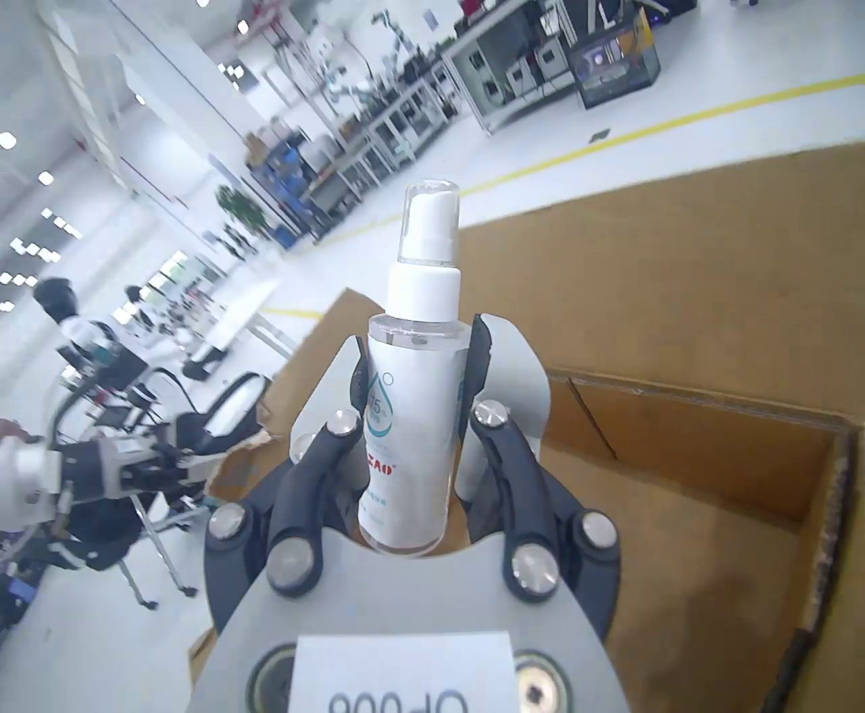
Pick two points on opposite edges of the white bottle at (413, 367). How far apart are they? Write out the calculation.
Physical size ~ 3.3 cm
Opposite edges: (370, 365), (464, 370)
Apparent size = sqrt((464 - 370)**2 + (370 - 365)**2) = 94 px
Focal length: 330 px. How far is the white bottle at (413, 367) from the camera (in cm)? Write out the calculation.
Distance from the camera = focal length * physical size / apparent size = 330 * 3.3 / 94 = 11.6 cm
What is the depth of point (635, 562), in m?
0.260
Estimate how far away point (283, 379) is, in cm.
31.4
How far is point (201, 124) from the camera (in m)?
5.085
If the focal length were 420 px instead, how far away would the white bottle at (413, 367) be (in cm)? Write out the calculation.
Distance from the camera = focal length * physical size / apparent size = 420 * 3.3 / 94 = 14.7 cm
